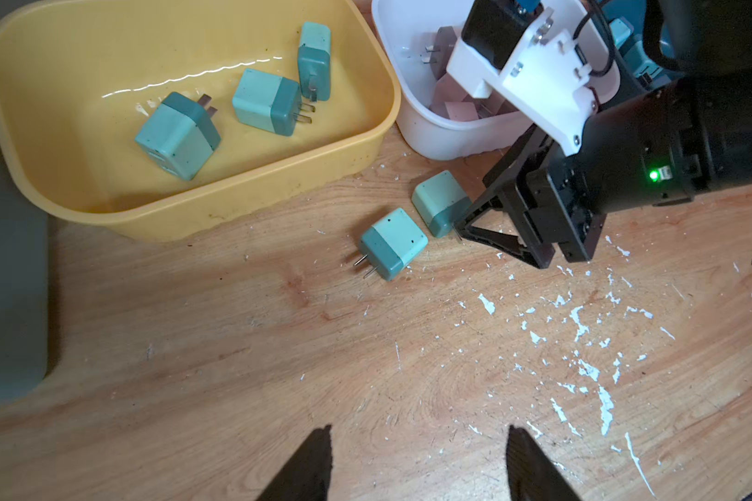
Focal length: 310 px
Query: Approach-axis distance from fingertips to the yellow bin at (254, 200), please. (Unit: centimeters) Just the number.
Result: 16.7
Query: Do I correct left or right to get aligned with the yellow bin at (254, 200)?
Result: left
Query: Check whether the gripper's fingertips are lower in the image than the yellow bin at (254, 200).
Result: yes
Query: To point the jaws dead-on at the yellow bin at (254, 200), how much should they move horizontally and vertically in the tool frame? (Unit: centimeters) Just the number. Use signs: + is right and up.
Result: [-12.1, 2.4]
